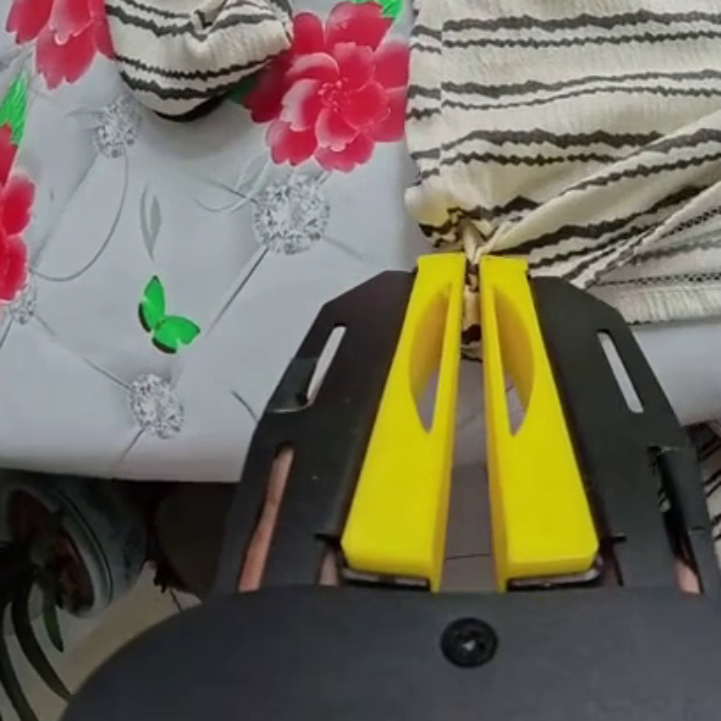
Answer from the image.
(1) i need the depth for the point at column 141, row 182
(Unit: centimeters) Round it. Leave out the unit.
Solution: 25
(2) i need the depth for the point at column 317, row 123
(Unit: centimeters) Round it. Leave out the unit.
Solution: 21
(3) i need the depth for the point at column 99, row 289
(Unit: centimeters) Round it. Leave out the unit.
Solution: 27
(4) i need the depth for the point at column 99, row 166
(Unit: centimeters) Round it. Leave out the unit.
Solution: 26
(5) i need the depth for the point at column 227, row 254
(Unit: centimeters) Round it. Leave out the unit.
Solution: 24
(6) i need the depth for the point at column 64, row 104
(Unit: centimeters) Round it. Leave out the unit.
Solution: 26
